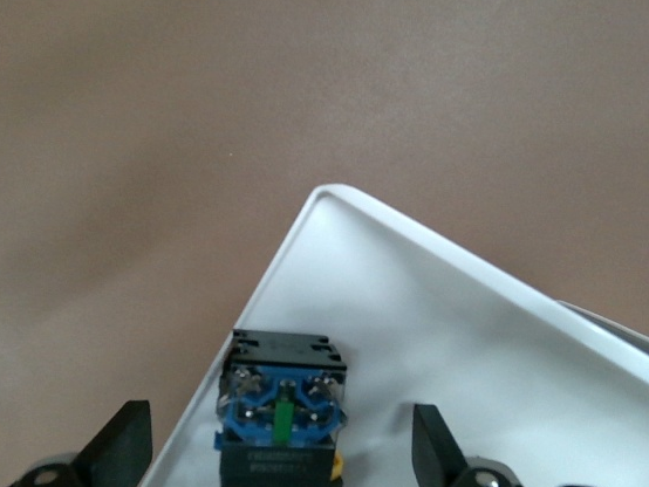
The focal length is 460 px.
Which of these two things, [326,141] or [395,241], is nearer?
[395,241]

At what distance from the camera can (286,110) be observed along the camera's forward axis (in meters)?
0.295

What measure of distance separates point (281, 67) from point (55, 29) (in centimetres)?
15.5

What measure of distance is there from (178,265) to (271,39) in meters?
0.161

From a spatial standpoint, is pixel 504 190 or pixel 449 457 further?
pixel 504 190

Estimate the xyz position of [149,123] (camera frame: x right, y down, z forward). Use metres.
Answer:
(-0.117, -0.080, 0.301)

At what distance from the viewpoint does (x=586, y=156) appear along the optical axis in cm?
28.6

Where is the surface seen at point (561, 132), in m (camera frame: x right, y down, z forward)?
(0.148, -0.069, 0.286)

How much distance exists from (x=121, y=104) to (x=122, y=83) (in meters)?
0.014

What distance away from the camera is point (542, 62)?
282 mm

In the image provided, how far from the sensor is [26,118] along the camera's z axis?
1.004 ft

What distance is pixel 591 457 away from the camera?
184mm

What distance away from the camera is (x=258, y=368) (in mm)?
172

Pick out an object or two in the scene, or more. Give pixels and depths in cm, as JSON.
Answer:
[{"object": "button", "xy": [282, 419], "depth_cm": 16.8}, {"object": "drawer", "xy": [464, 356], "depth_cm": 19.9}]

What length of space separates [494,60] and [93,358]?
1.109 feet

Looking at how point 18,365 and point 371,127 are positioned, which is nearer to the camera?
point 371,127

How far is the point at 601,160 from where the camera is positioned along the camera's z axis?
286 millimetres

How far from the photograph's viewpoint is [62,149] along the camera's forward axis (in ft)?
1.005
